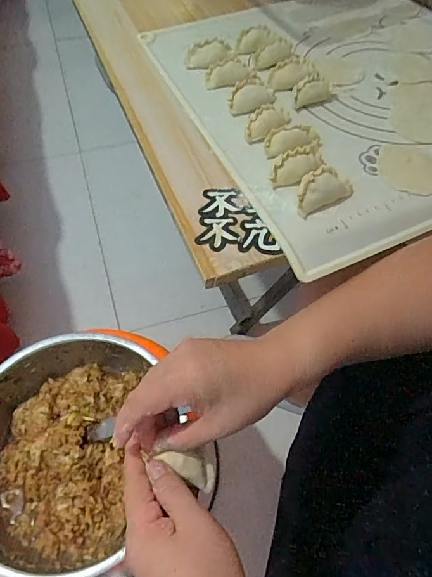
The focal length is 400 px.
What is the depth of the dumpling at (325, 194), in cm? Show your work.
Edge pixels: (297, 210), (350, 183)
Real size ≈ 5.3 cm
Apparent size = √((350 − 297)² + (210 − 183)²) = 59 px
Depth = focal length × real size ÷ apparent size = 400 × 5.3 ÷ 59 = 35.9 cm
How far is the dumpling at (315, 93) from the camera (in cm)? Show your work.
Edge pixels: (293, 97), (333, 87)
Real size ≈ 4.4 cm
Apparent size = √((333 − 293)² + (97 − 87)²) = 41 px
Depth = focal length × real size ÷ apparent size = 400 × 4.4 ÷ 41 = 42.9 cm
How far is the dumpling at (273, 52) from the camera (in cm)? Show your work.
Edge pixels: (254, 66), (292, 44)
Real size ≈ 5.1 cm
Apparent size = √((292 − 254)² + (66 − 44)²) = 44 px
Depth = focal length × real size ÷ apparent size = 400 × 5.1 ÷ 44 = 46.4 cm
